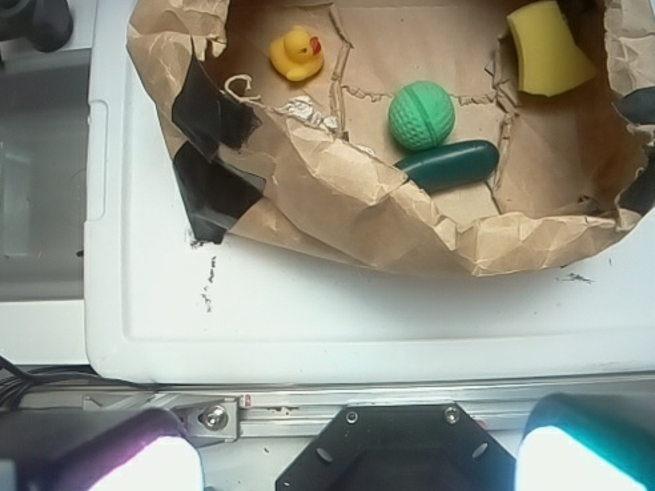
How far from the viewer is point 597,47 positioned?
0.858 ft

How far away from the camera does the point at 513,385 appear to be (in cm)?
27.6

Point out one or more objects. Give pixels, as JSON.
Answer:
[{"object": "pickle", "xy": [446, 163]}, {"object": "ball", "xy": [420, 115]}, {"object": "white lid", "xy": [380, 316]}]

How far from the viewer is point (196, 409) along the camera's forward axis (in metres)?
0.281

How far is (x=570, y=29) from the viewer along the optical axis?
0.882 feet

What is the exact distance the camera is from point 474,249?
19.3 cm

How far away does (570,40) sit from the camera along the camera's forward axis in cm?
26.9

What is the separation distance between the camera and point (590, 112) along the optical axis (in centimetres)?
27.6

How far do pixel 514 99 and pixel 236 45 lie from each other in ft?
0.625

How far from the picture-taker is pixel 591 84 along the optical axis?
0.273 m

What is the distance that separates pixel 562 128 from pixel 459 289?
0.128 m

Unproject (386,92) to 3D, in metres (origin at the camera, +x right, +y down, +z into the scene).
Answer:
(0.039, -0.103, 0.299)

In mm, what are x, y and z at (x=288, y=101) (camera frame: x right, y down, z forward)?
(-26, -95, 297)
